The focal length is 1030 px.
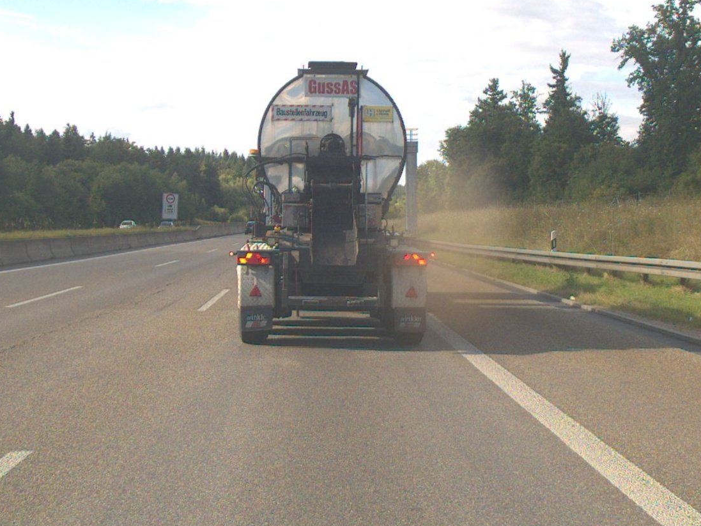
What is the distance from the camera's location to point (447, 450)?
7243 mm

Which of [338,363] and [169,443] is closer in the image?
[169,443]

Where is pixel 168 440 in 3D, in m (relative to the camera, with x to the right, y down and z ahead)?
(-1.30, 1.21, 7.40)

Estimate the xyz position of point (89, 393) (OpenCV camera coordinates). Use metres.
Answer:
(-2.38, 1.13, 9.40)

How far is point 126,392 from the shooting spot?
31.4ft

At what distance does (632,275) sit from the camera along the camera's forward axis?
2465 cm

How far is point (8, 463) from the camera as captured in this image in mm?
6594

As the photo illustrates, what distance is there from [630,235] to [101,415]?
27.8m

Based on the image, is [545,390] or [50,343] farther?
[50,343]

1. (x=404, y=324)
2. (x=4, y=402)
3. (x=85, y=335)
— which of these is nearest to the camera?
(x=4, y=402)

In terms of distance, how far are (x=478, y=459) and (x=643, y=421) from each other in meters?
2.13

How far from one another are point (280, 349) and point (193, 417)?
4.56m

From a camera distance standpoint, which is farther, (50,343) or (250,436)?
(50,343)

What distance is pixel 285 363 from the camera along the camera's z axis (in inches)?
455

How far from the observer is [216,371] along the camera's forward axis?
1089cm

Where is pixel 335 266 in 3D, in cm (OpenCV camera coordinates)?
(-19, 4, 1289)

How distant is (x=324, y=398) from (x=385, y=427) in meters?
1.33

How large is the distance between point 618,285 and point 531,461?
53.3 ft

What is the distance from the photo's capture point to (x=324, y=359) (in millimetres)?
11994

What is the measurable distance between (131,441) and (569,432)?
3221mm

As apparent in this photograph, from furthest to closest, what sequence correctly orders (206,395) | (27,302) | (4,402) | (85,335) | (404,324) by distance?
1. (27,302)
2. (85,335)
3. (404,324)
4. (206,395)
5. (4,402)

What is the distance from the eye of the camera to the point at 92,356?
1187 centimetres

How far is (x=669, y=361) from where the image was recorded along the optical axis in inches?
478
